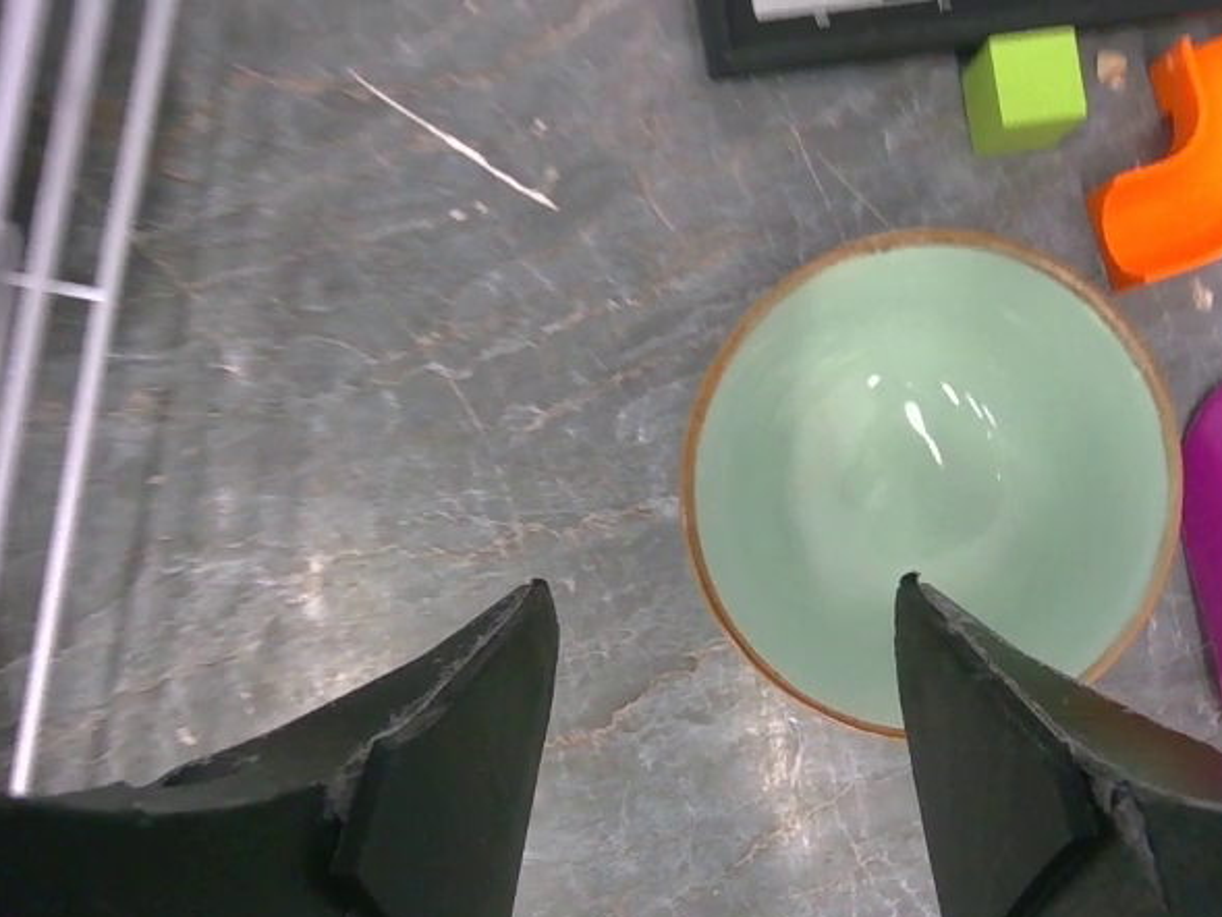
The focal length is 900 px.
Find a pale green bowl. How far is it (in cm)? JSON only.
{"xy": [926, 478], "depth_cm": 24.3}
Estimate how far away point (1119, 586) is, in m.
0.218
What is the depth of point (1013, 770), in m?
0.087
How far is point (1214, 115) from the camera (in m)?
0.262
